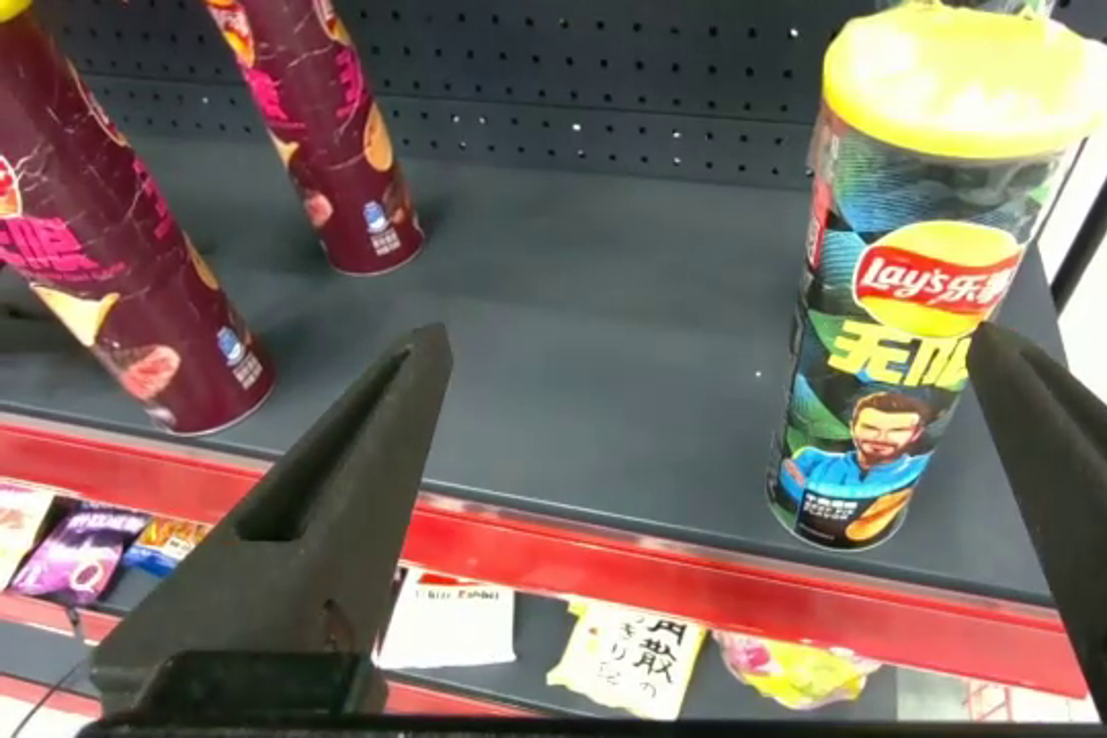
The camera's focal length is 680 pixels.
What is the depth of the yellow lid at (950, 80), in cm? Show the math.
True span ≈ 5.8 cm
Opposite edges: (824, 63), (1106, 102)
Span in pixels = √((1106 - 824)² + (102 - 63)²) = 285 px
Distance from the camera = focal length × true span / span in pixels = 680 × 5.8 / 285 = 13.8 cm
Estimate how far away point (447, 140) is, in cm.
52.5
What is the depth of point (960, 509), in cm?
30.3
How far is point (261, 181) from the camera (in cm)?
53.8
